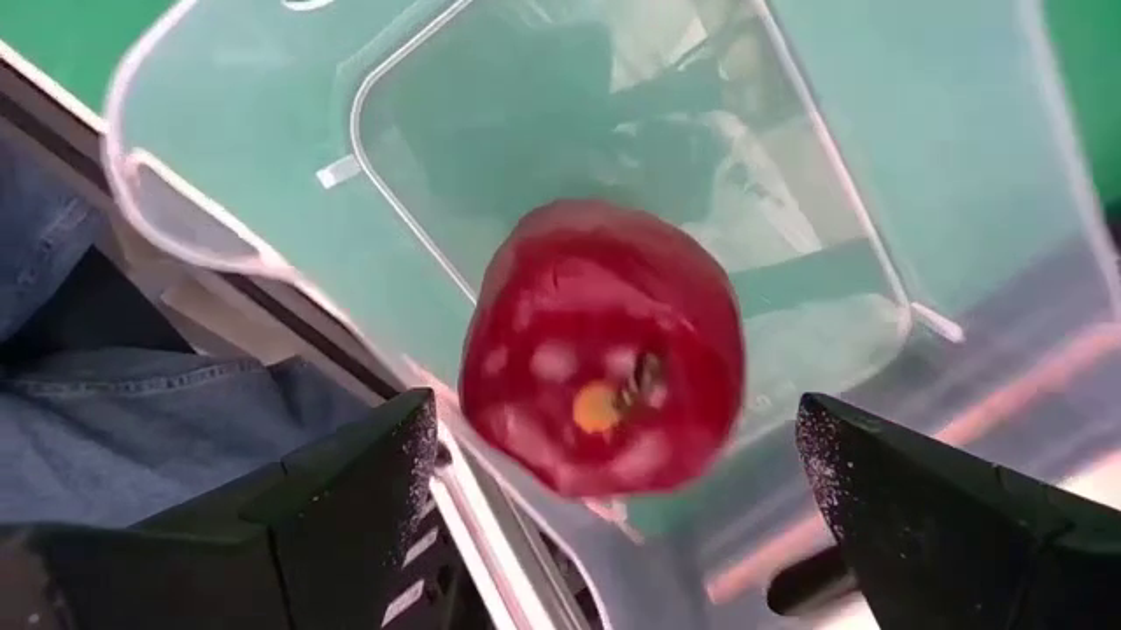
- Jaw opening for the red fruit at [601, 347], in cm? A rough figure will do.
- Somewhere near 6 cm.
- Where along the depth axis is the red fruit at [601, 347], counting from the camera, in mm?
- I'd say 106 mm.
